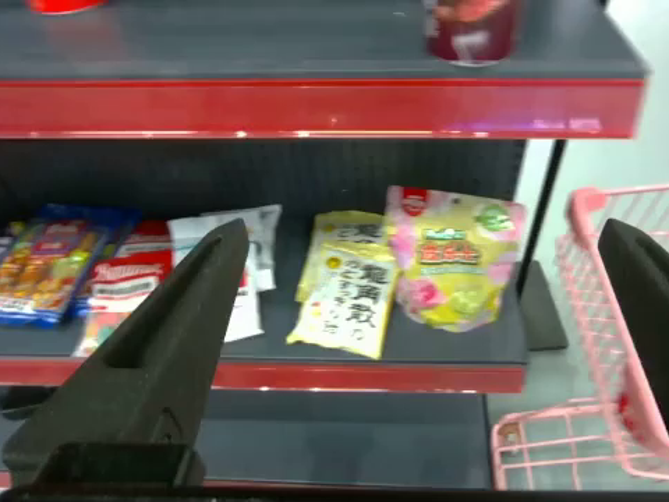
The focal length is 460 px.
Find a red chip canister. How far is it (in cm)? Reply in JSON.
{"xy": [473, 25], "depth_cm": 30.4}
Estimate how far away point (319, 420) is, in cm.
96.4
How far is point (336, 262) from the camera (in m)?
0.704
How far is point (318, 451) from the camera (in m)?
0.929
